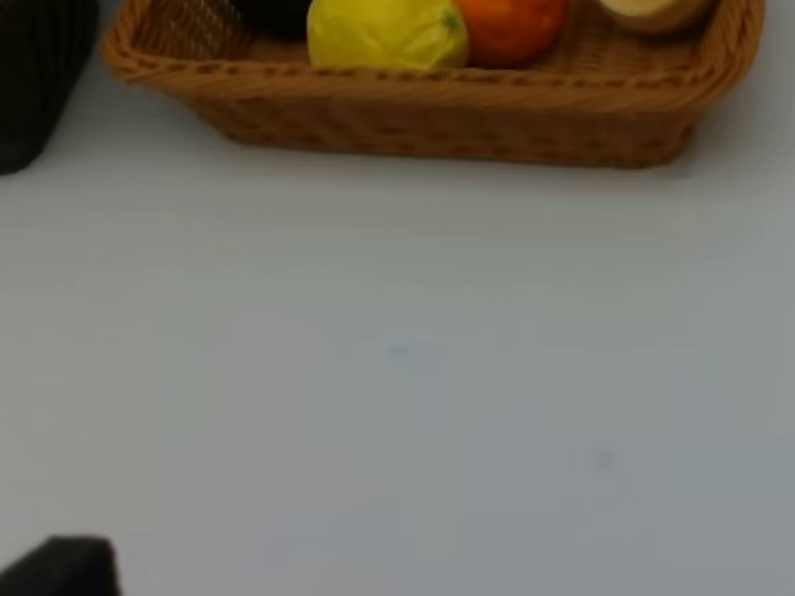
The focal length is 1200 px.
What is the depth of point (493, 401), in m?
0.473
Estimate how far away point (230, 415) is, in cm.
48.2
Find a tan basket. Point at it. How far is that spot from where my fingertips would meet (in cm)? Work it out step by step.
Where the fingertips would meet: pixel (585, 594), depth ≈ 12.0 cm
Tan basket: pixel (614, 98), depth ≈ 49.6 cm
Ahead = object depth − fingertip depth = 49.6 − 12.0 = 37.6 cm
Right of the fingertips ≈ 2.7 cm
Down from the fingertips ≈ -10.8 cm
Total distance = √(ahead² + right² + down²) = √(37.6² + 2.7² + (-10.8)²) = 39.2 cm
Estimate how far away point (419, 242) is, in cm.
53.9
